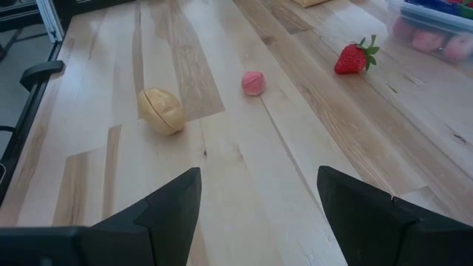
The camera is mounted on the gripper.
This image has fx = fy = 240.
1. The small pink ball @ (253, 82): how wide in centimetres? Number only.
3
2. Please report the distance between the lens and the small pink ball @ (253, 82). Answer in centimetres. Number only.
27
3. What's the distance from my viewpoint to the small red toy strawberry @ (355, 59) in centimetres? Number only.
27
